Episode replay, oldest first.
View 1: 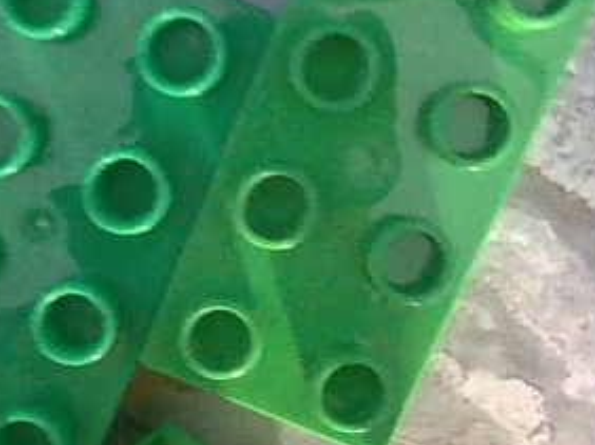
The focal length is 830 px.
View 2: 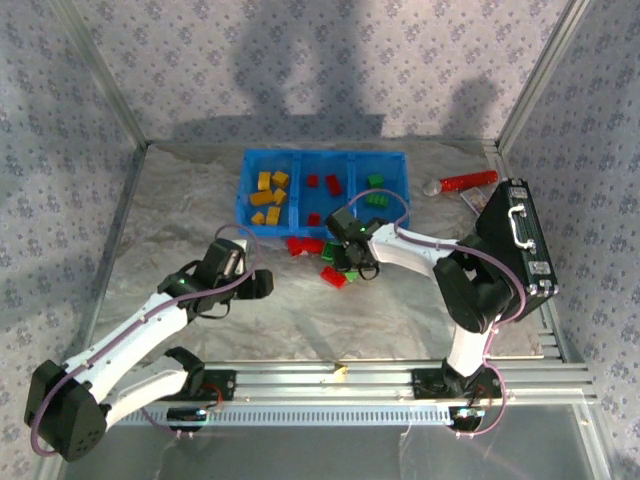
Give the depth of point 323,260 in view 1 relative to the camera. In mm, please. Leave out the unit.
93
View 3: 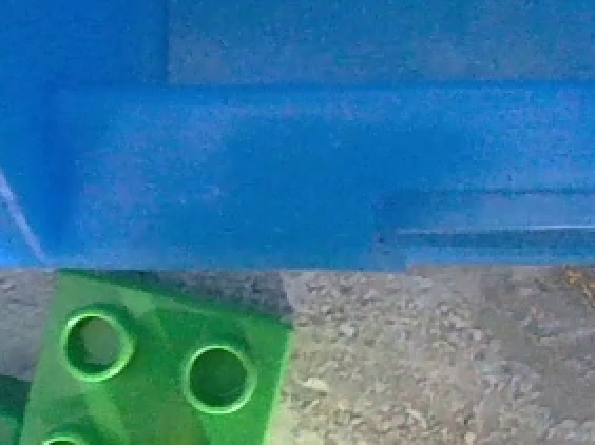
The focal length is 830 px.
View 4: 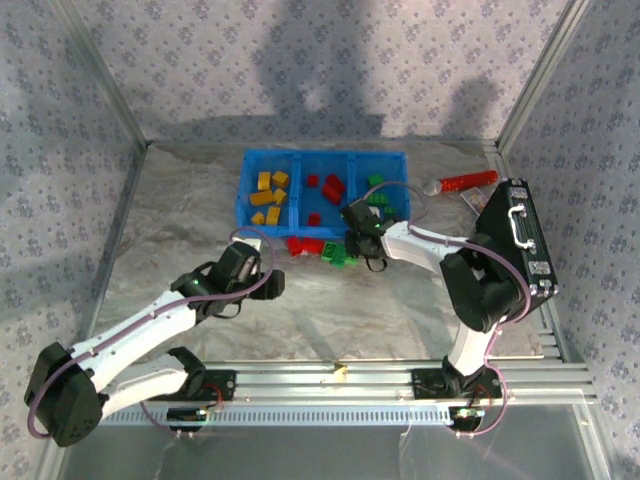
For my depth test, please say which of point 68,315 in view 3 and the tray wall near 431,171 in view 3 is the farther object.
point 68,315 in view 3
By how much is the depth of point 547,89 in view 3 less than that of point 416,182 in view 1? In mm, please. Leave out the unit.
26
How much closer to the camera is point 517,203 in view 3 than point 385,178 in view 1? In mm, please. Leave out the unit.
23
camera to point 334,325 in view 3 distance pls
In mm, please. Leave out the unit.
123
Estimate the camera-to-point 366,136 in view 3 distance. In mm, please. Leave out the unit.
68
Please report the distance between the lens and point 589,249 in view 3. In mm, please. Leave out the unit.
77
